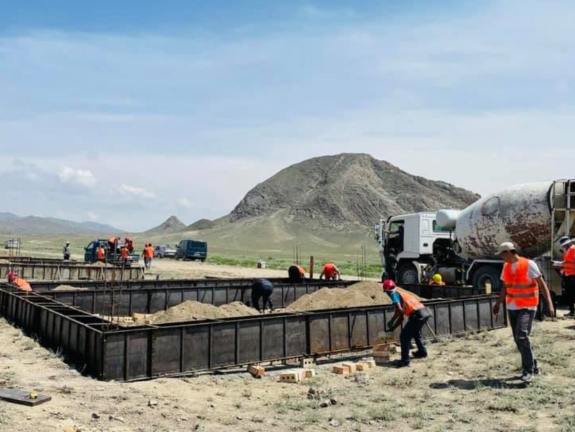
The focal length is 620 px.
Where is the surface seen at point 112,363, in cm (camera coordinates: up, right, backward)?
(-218, -259, -932)

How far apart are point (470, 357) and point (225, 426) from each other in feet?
18.8

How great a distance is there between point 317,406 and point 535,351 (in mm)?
5092

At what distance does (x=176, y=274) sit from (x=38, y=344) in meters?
23.1

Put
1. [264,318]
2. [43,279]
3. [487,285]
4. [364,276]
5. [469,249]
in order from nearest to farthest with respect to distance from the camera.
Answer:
[264,318]
[487,285]
[469,249]
[43,279]
[364,276]

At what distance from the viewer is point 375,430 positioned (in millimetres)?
7341

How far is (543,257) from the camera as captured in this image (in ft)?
55.0

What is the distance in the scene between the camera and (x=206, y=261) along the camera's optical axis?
56.3 meters

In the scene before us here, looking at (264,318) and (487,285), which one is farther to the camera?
(487,285)

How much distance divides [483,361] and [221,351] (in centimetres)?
467

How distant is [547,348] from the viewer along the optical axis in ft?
38.2

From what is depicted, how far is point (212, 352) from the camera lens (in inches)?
402

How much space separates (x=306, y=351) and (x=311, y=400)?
269 cm

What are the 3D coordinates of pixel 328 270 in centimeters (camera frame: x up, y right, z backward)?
(-188, 143, -2159)

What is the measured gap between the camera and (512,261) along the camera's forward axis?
29.7ft

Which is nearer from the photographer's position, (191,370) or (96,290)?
(191,370)

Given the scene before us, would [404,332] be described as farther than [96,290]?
No

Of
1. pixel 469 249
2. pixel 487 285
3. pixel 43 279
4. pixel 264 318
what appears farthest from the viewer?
pixel 43 279

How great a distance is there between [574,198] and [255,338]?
1030cm

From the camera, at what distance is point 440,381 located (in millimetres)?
9707

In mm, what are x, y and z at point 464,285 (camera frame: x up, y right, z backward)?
(-2287, 5873, -20582)

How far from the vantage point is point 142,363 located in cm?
951

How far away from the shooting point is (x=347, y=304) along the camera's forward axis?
1569cm
